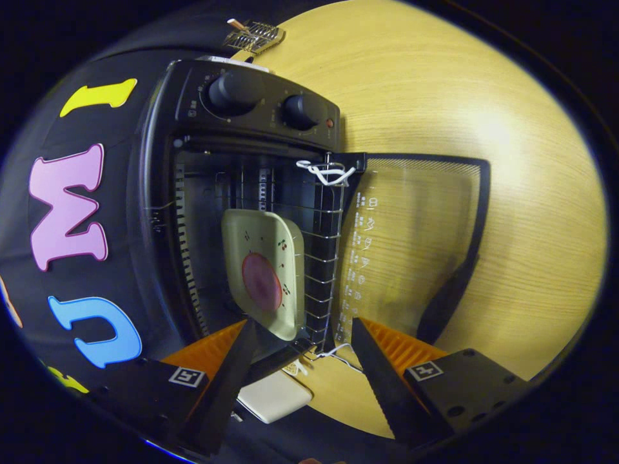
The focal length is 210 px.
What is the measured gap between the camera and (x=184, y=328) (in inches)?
4.94

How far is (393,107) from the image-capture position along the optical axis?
0.17m

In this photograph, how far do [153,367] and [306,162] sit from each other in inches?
7.71

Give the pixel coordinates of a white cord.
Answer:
(325,175)

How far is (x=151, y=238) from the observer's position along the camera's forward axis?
101mm

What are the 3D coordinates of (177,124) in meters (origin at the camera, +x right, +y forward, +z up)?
(-0.075, 0.089, 0.074)

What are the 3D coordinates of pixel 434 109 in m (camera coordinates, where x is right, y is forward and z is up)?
(0.124, 0.145, 0.140)

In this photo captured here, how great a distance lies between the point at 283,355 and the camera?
0.23m

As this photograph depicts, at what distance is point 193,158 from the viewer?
0.13 meters

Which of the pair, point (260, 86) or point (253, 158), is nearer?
point (260, 86)

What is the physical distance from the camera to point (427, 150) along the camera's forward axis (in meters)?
0.17

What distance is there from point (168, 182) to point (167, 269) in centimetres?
6.3

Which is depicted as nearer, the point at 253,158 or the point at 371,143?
the point at 253,158

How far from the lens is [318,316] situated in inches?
8.88

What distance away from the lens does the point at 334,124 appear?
177 mm

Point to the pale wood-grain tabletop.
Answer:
[460, 96]

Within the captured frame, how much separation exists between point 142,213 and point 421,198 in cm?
22.1

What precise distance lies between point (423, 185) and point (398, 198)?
3.1 cm

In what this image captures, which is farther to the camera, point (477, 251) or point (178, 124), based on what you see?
point (477, 251)
